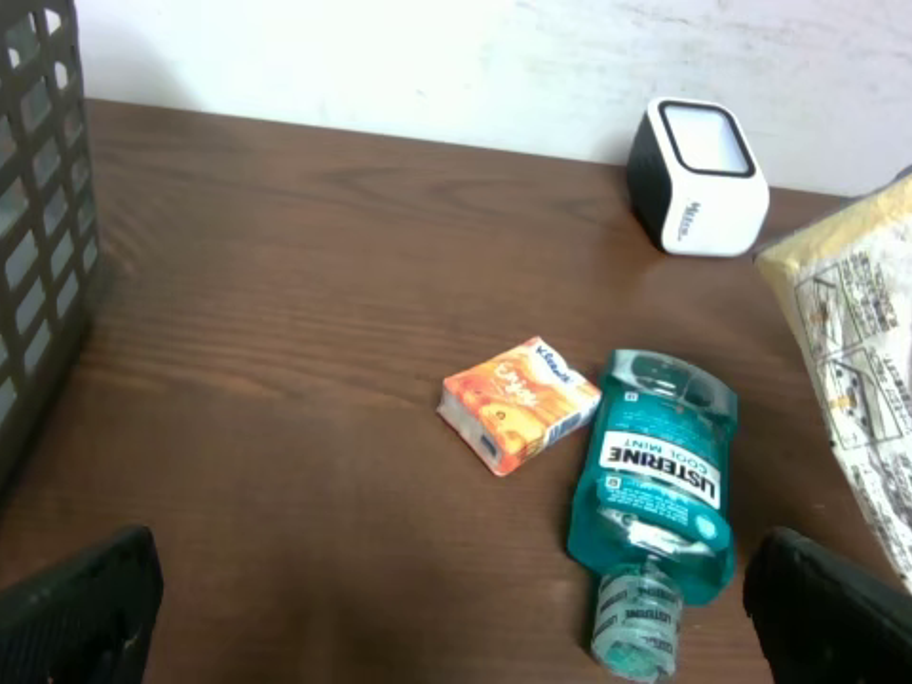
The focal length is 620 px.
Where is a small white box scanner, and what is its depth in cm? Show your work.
Position in the image: (700, 190)
Edges: (627, 176), (762, 176)
Span in the image = 762 - 627 = 135 px
Physical span ≈ 11.2 cm
Distance from the camera = focal length * physical span / span in the image = 620 * 11.2 / 135 = 51.4 cm
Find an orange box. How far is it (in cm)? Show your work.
Position in the image: (517, 399)
Edges: (491, 359), (547, 446)
Span in the image = sqrt((547 - 491)^2 + (446 - 359)^2) = 103 px
Physical span ≈ 5.5 cm
Distance from the camera = focal length * physical span / span in the image = 620 * 5.5 / 103 = 33.1 cm
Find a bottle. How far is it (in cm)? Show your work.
Position in the image: (648, 538)
Edges: (573, 515), (725, 517)
Span in the image = sqrt((725 - 573)^2 + (517 - 515)^2) = 152 px
Physical span ≈ 6.6 cm
Distance from the camera = focal length * physical span / span in the image = 620 * 6.6 / 152 = 26.9 cm
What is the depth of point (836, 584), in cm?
7.6
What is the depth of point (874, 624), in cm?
6.9
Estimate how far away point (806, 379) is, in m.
0.414
